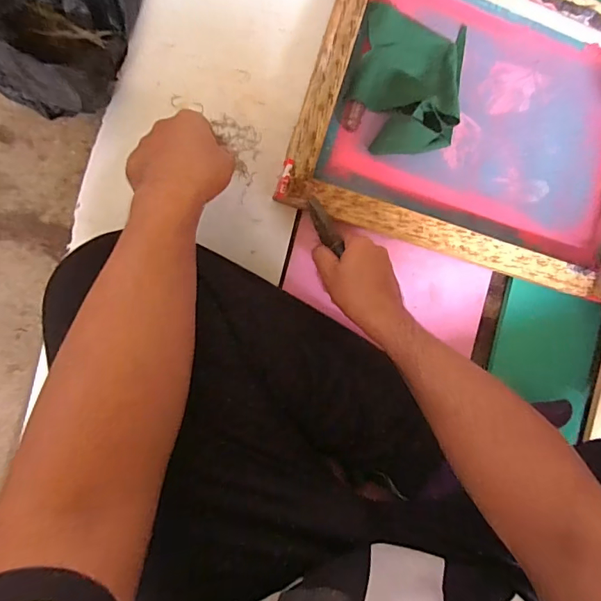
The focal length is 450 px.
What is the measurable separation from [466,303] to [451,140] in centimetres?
21.3

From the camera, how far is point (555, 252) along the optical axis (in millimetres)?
573

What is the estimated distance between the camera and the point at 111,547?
0.30m

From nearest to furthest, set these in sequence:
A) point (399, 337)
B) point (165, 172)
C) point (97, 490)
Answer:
1. point (97, 490)
2. point (165, 172)
3. point (399, 337)

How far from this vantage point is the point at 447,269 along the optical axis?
0.57 m

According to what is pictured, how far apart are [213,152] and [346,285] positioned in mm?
188

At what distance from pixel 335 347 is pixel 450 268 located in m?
0.18

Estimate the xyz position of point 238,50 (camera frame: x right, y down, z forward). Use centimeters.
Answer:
(-7.3, -30.0, 51.7)

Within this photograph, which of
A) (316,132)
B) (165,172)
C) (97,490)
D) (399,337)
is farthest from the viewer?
(316,132)

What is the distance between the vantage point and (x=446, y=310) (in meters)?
0.58

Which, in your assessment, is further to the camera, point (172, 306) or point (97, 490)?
point (172, 306)

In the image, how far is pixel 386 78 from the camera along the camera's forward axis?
50.7 cm

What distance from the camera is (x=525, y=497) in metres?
0.34

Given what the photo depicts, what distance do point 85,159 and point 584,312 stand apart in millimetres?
675

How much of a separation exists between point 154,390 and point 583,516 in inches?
12.18

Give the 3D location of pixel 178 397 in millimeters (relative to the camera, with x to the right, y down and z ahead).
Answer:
(-89, 69, 349)

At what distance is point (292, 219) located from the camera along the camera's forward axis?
0.55m

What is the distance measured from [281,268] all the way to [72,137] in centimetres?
28.0

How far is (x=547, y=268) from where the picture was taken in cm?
55.7

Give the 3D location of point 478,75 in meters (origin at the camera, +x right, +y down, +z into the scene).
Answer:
(0.234, -0.297, 0.552)

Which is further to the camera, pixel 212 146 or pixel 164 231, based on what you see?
pixel 212 146

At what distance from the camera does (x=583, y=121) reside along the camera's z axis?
549mm

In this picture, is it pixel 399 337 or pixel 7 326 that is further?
pixel 7 326
